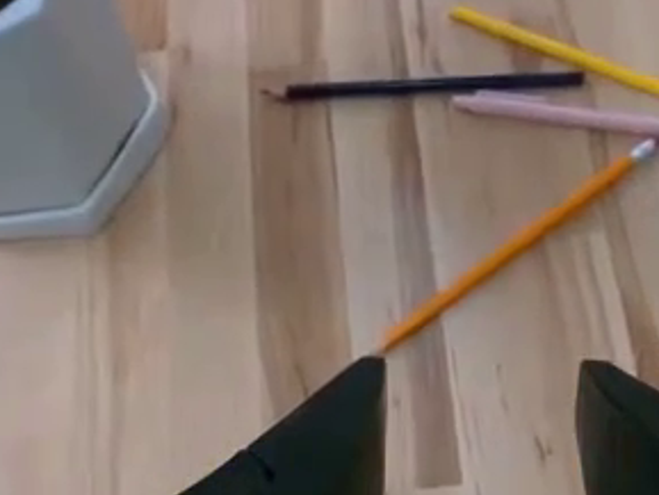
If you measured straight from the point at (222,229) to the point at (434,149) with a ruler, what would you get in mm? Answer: 118
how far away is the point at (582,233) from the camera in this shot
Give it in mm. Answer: 364
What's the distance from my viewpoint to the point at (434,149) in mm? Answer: 391
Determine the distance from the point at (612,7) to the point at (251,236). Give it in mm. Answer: 242
